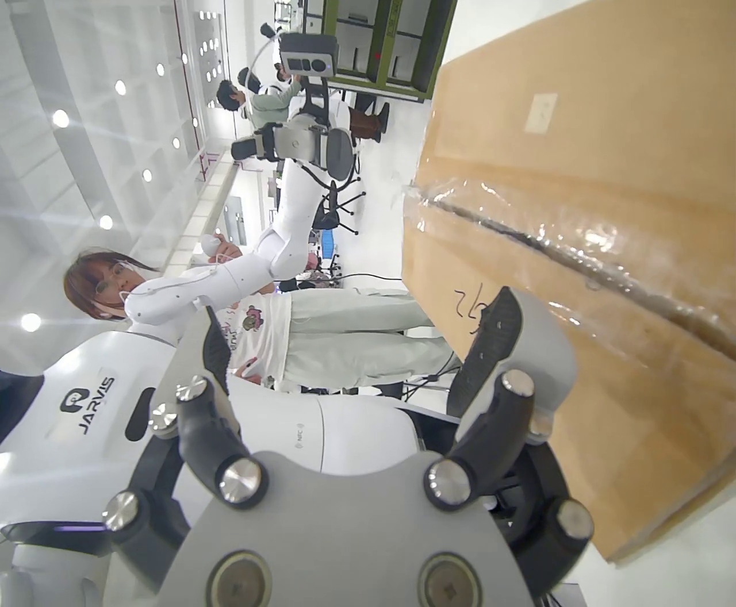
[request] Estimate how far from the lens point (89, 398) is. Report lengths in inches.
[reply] I'd estimate 12.4 inches.
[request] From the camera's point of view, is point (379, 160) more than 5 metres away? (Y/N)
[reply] N.
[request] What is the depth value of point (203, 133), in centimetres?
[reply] Looks like 561.7 centimetres.
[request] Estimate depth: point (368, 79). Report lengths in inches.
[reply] About 60.5 inches.
